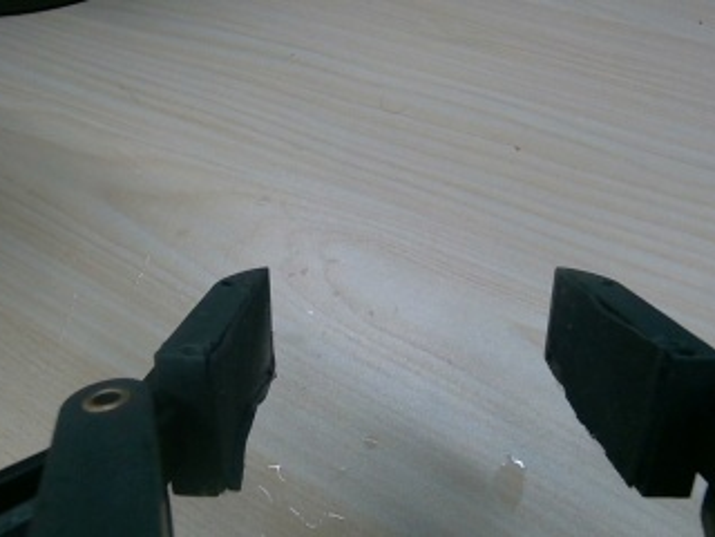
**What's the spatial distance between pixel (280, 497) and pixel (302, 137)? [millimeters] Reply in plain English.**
Going straight from pixel (280, 497) to pixel (302, 137) covers 142 millimeters.

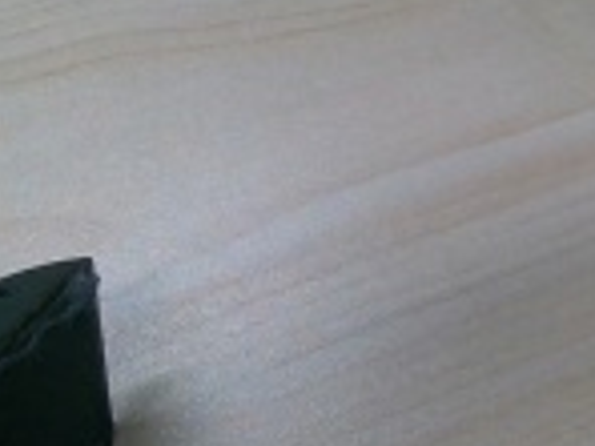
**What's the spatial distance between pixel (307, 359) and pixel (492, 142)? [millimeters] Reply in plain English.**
Going straight from pixel (307, 359) to pixel (492, 142) covers 41 millimeters.

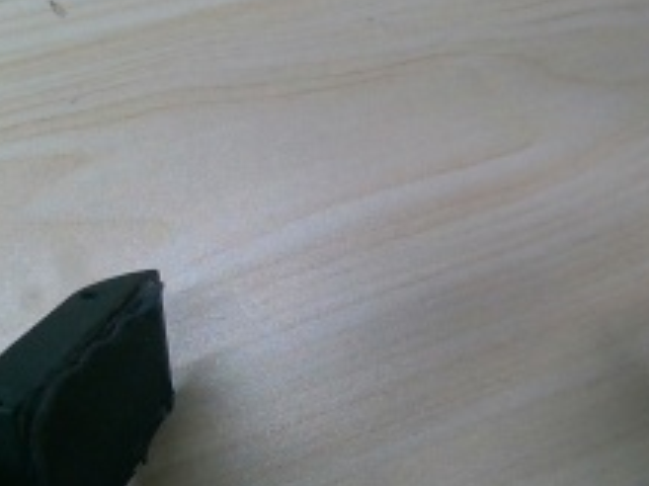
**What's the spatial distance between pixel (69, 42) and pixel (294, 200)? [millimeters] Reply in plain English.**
Going straight from pixel (69, 42) to pixel (294, 200) covers 67 millimeters.

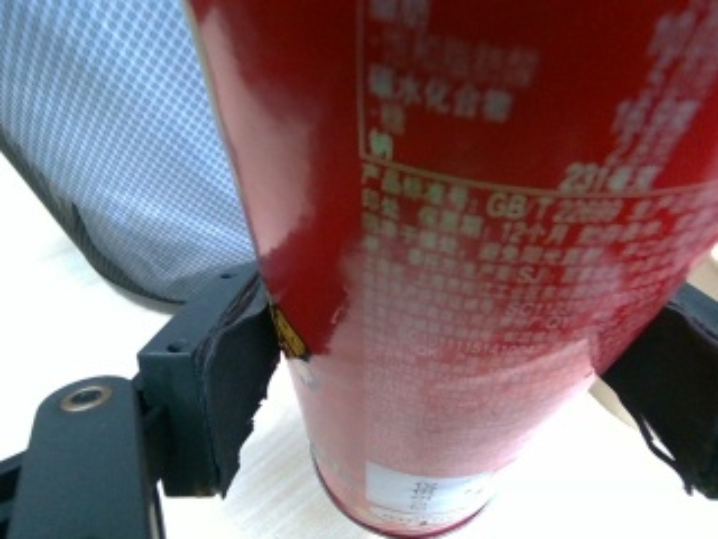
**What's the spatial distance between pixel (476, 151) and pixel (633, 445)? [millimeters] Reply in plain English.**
Going straight from pixel (476, 151) to pixel (633, 445) covers 268 millimeters.

